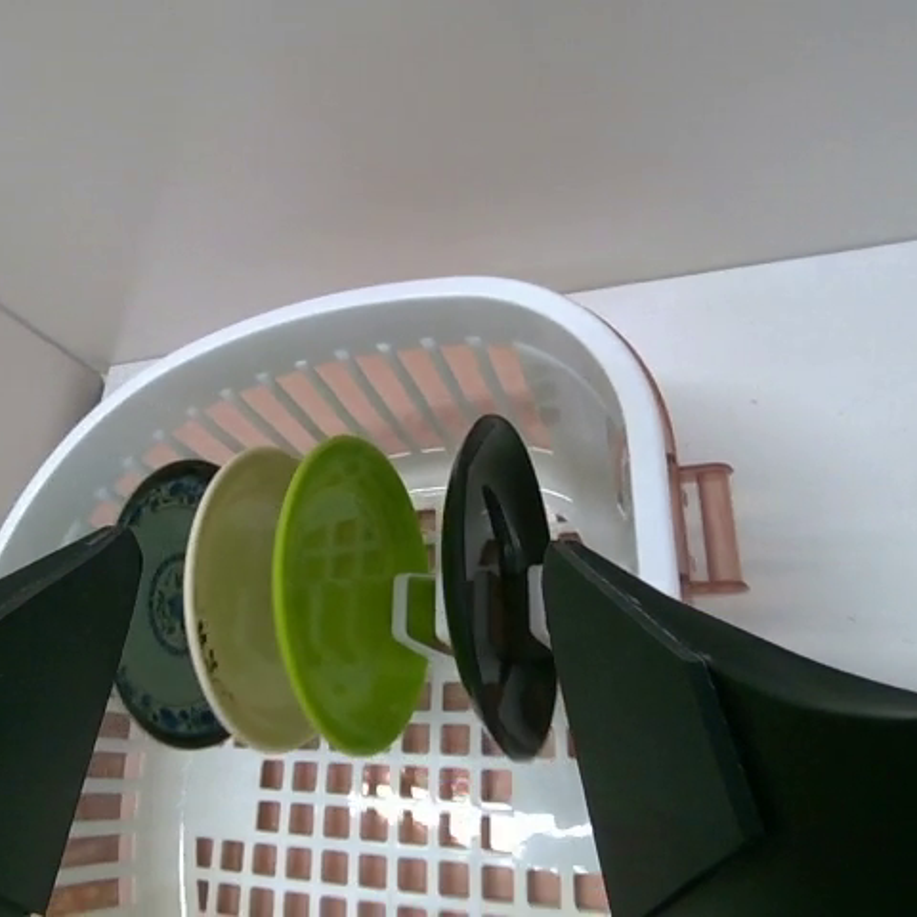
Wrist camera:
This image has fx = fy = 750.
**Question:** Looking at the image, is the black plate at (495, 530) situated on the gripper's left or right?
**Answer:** right

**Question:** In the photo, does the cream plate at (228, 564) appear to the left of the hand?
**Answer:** yes

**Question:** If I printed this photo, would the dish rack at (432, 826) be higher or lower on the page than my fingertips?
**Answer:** lower

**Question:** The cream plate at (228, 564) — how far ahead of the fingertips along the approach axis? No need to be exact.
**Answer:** ~0.10 meters

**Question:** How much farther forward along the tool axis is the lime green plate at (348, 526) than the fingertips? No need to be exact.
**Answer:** ~0.13 meters

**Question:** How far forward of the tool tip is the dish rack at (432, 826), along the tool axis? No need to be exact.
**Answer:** ~0.02 meters

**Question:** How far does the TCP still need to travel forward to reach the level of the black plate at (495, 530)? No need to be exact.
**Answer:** ~0.09 meters

